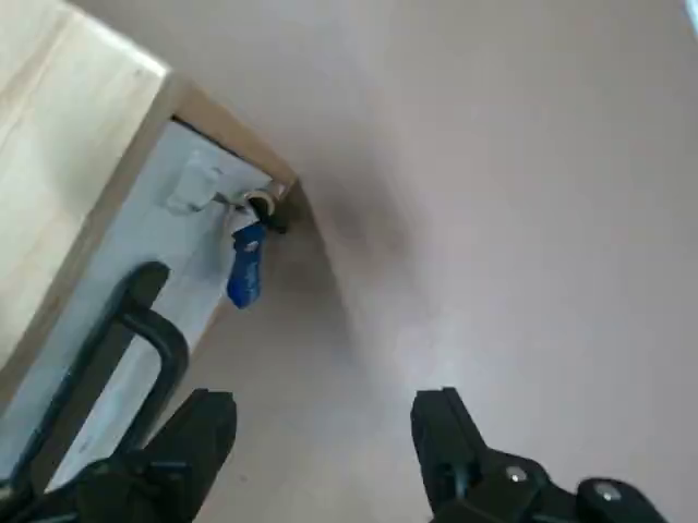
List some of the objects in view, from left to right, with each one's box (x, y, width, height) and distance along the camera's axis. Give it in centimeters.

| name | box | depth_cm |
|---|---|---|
| wooden cabinet | [0, 0, 296, 481] | 12.2 |
| white adhesive hook | [165, 151, 55, 65] | 16.5 |

